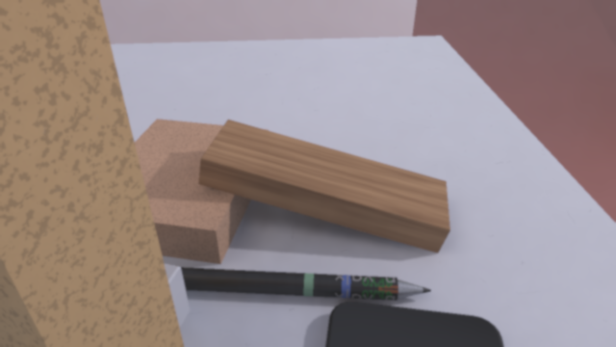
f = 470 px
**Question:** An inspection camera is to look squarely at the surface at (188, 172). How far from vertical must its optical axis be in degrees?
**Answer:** 0

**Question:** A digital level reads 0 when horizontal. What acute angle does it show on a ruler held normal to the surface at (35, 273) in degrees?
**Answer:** 0

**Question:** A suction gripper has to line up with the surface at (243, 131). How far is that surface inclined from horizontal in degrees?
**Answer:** 12

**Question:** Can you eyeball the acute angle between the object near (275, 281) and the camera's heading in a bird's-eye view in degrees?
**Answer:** 87

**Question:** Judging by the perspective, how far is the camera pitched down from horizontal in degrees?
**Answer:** 35

